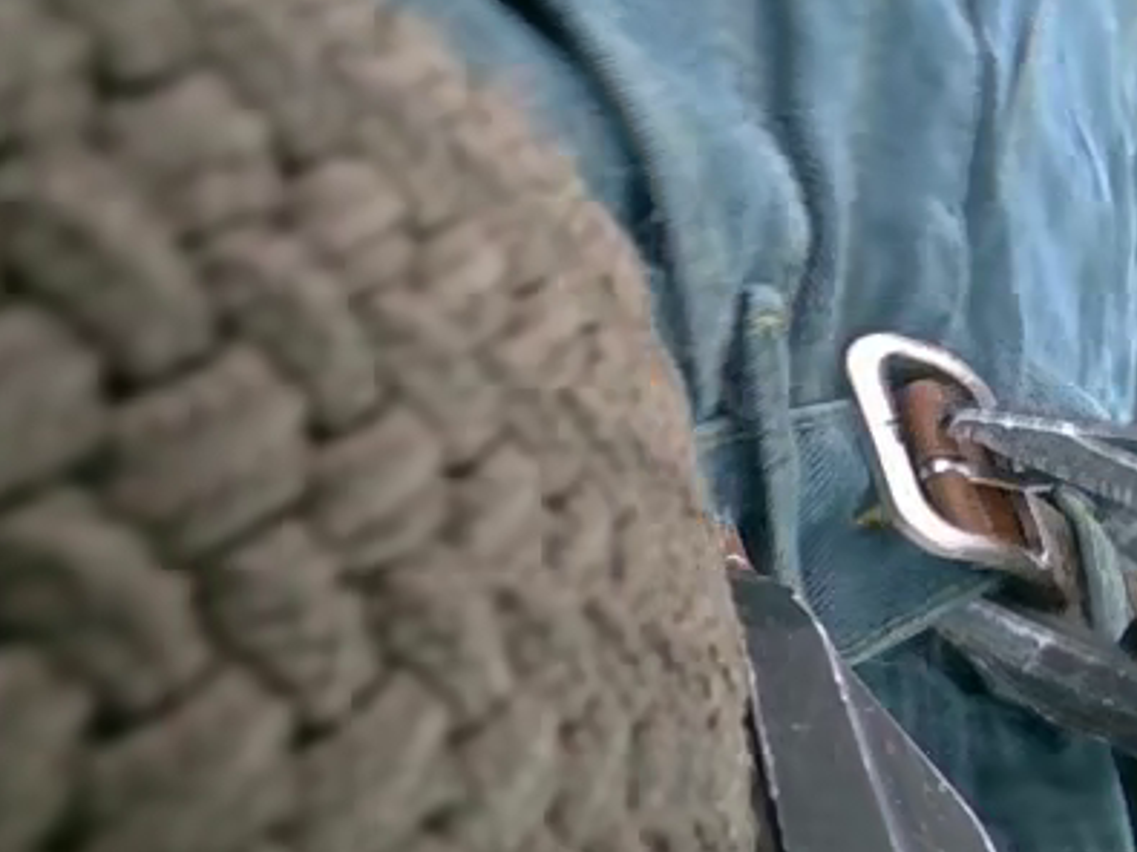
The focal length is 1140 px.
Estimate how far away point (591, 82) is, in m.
0.122
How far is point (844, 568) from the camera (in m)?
0.170
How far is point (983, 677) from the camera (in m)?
0.203
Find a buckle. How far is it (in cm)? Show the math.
Pixel: (957, 508)
Edges: (878, 336), (1000, 571)
Size in pixels = sqrt((1000 - 878)^2 + (571 - 336)^2) = 265 px
Physical size ≈ 4.5 cm
Distance from the camera = focal length * physical size / size in pixels = 1140 * 4.5 / 265 = 19.4 cm
